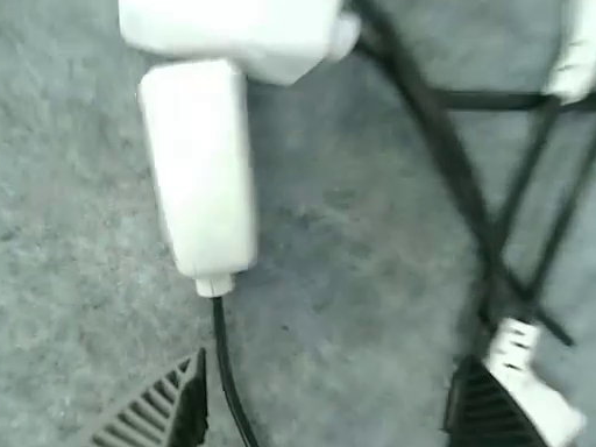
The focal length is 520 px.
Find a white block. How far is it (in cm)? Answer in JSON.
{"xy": [232, 30], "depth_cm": 12.5}
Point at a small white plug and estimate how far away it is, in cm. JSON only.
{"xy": [529, 380], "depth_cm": 17.5}
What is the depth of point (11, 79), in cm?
13.9
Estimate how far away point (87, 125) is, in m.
0.144
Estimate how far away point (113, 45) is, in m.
0.141
